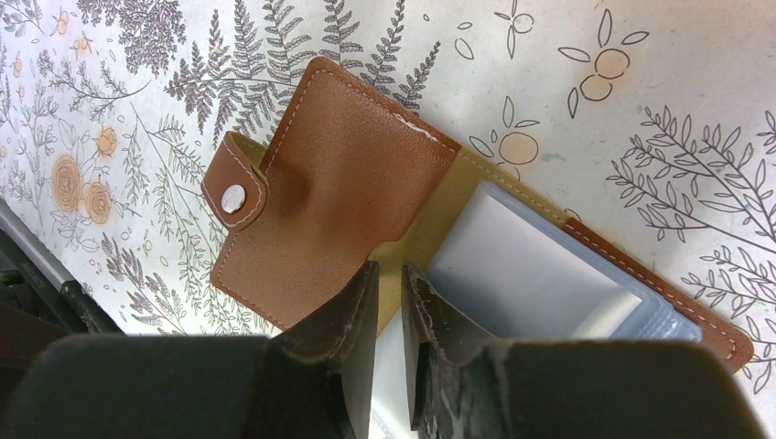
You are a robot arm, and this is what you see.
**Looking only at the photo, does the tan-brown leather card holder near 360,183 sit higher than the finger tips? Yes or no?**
Yes

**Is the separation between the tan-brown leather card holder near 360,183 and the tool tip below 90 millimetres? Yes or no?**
Yes

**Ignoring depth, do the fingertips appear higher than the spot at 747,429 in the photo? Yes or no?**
Yes

